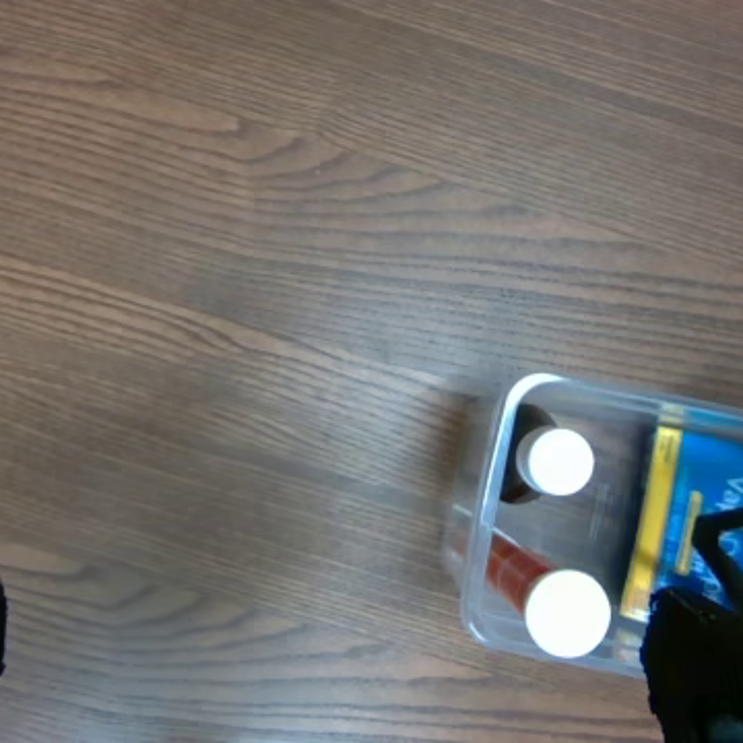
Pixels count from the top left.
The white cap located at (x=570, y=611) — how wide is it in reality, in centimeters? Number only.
3.5

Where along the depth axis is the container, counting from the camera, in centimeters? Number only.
41.1

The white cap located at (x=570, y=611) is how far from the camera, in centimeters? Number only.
26.6

